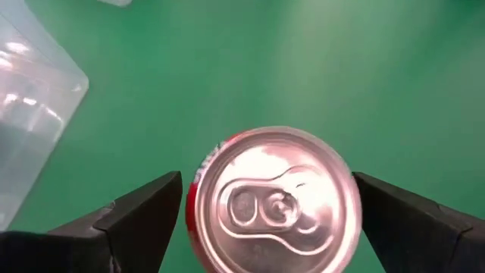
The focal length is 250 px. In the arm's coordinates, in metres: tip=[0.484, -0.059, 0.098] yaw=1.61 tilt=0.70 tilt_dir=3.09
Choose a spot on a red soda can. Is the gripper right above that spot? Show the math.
Red soda can: at (273, 211)
Going straight down, the gripper lands at: (267, 181)
Offset right in the picture ~ -0.002 m
Offset up in the picture ~ -0.014 m
Picture right, in the arm's axes = (cos(yaw), sin(yaw)) = (cos(1.61), sin(1.61)) = (-0.039, 0.999)
Picture up, in the arm's axes = (-sin(yaw), cos(yaw)) = (-0.999, -0.039)
Move = offset right * picture right + offset up * picture up = -0.002 * (-0.039, 0.999) + (-0.014) * (-0.999, -0.039) = (0.014, -0.001) m
Target = tip + move = (0.484, -0.059) + (0.014, -0.001) = (0.498, -0.060) m
Length of the move = sqrt(0.014**2 + (-0.001)**2) = 0.014 m
Lined up (within 0.02 m)? 0.014 < 0.02, so yes
